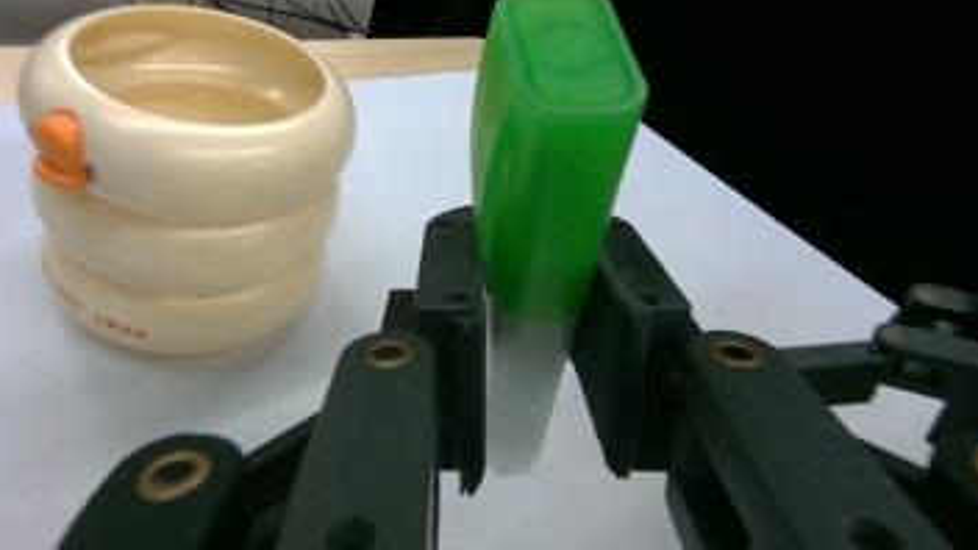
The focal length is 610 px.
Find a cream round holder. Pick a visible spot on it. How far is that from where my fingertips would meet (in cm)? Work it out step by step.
Where the fingertips would meet: at (526, 257), depth ≈ 11.4 cm
Cream round holder: at (195, 290), depth ≈ 20.2 cm
Forward = object depth - fingertip depth = 20.2 - 11.4 = 8.8 cm
Right of the fingertips ≈ -10.3 cm
Down from the fingertips ≈ 1.7 cm
Total distance = √(forward² + right² + down²) = √(8.8² + (-10.3)² + 1.7²) = 13.7 cm
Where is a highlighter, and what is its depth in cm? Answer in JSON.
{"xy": [559, 81], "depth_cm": 7.1}
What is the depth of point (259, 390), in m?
0.228
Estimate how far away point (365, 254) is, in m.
0.306
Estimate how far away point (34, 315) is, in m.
0.222
